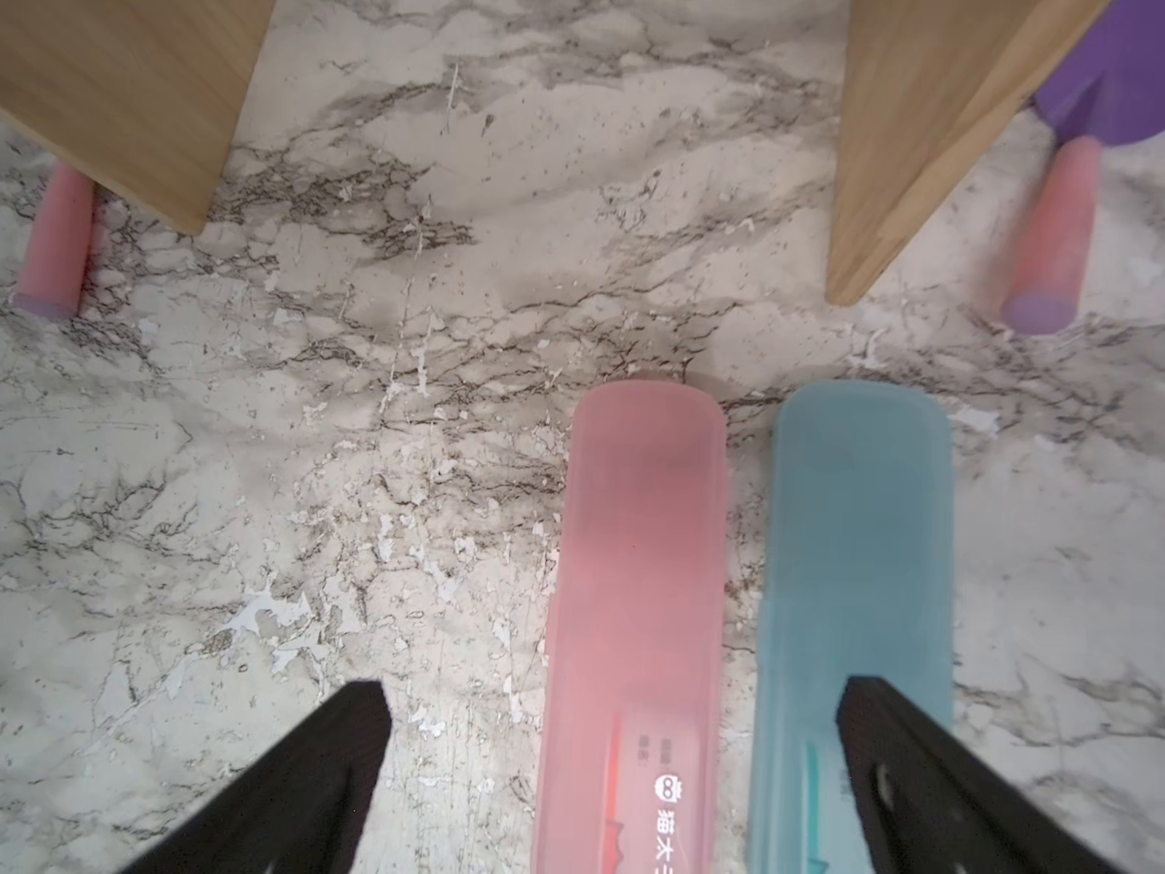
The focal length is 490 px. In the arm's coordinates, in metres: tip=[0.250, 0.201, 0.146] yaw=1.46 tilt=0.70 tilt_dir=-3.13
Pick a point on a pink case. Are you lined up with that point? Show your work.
Pink case: pixel (635, 590)
Spot straight below the gripper: (631, 623)
Gap right in the picture ~ 0.001 m
Gap up in the picture ~ 0.014 m
Picture right, in the arm's axes = (cos(yaw), sin(yaw)) = (cos(1.46), sin(1.46)) = (0.111, 0.994)
Picture up, in the arm's axes = (-sin(yaw), cos(yaw)) = (-0.994, 0.111)
Move = gap right * picture right + gap up * picture up = 0.001 * (0.111, 0.994) + 0.014 * (-0.994, 0.111) = (-0.014, 0.003) m
Target = tip + move = (0.250, 0.201) + (-0.014, 0.003) = (0.236, 0.204) m
Length of the move = sqrt((-0.014)**2 + 0.003**2) = 0.014 m
Lined up (within 0.02 m)? 0.014 < 0.02, so yes
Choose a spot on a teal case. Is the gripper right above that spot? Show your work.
Teal case: pixel (858, 546)
Spot straight below the gripper: (631, 623)
Gap right in the picture ~ 0.101 m
Gap up in the picture ~ 0.033 m
Picture right, in the arm's axes = (cos(yaw), sin(yaw)) = (cos(1.46), sin(1.46)) = (0.111, 0.994)
Picture up, in the arm's axes = (-sin(yaw), cos(yaw)) = (-0.994, 0.111)
Move = gap right * picture right + gap up * picture up = 0.101 * (0.111, 0.994) + 0.033 * (-0.994, 0.111) = (-0.022, 0.104) m
Target = tip + move = (0.250, 0.201) + (-0.022, 0.104) = (0.228, 0.305) m
Length of the move = sqrt((-0.022)**2 + 0.104**2) = 0.106 m
Lined up (within 0.02 m)? 0.106 >= 0.02, so no
